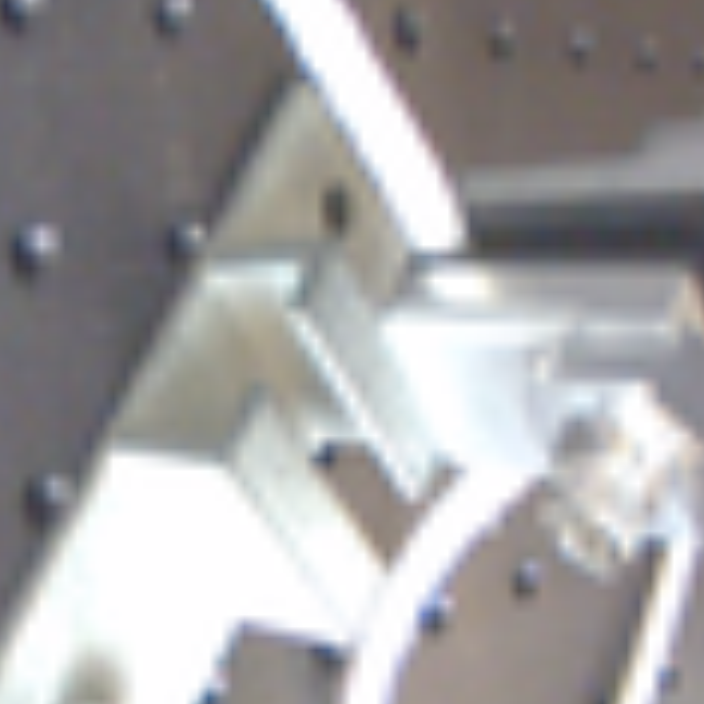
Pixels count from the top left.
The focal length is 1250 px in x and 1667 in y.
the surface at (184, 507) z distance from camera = 0.159 m
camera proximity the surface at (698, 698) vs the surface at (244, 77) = the surface at (244, 77)
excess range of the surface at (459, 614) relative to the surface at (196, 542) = 0.051 m
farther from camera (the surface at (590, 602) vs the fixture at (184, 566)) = the surface at (590, 602)
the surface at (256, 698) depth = 0.184 m
